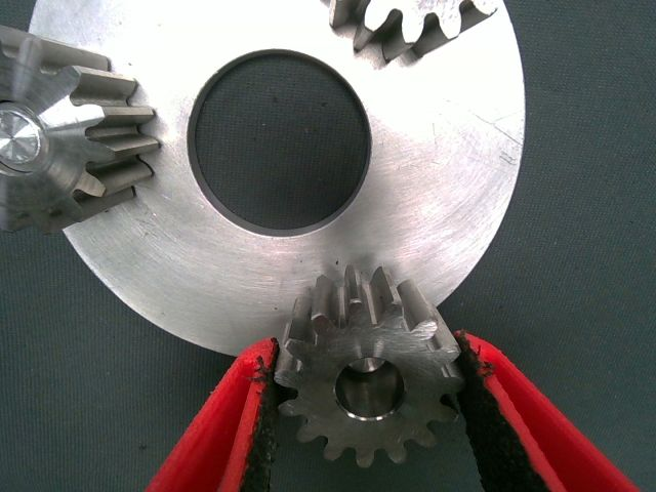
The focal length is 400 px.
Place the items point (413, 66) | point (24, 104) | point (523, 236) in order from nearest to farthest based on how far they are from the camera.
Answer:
point (24, 104) → point (413, 66) → point (523, 236)

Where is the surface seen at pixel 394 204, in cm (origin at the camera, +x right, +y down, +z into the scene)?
(1.9, -1.5, 11.8)

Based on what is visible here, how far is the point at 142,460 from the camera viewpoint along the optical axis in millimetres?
152

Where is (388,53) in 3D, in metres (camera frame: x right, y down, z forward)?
(0.015, -0.051, 0.100)

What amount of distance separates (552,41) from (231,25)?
89 millimetres

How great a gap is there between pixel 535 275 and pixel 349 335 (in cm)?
8.6

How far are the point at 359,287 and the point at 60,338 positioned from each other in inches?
4.28

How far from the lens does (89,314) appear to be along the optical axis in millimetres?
129

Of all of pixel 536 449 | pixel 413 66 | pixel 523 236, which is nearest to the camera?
pixel 536 449

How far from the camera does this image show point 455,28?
8.5cm

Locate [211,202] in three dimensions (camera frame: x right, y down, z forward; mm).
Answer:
(-35, -15, 117)

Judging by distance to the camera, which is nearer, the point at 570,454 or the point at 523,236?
the point at 570,454

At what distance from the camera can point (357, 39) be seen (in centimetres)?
9.8

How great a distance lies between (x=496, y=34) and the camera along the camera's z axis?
10.4 centimetres

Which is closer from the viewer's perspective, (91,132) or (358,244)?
(91,132)

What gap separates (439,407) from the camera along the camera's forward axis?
8.4cm

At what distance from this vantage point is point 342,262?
12.3cm

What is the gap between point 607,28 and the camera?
0.11 m

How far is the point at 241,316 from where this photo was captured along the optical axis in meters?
0.13

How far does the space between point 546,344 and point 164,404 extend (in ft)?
0.46

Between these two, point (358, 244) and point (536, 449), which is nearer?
point (536, 449)

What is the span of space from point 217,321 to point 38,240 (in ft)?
0.20

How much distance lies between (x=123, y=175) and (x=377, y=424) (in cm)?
8.6
